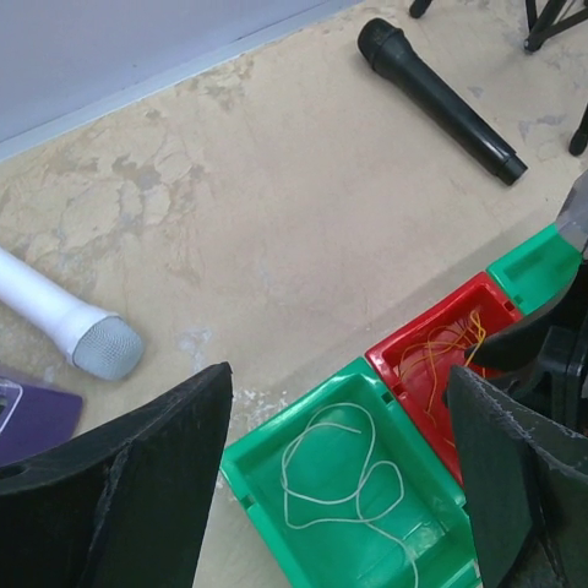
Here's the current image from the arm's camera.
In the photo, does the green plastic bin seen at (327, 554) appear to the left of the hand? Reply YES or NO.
YES
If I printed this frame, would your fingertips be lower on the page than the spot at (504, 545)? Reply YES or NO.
NO
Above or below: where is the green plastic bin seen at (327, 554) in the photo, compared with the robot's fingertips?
below
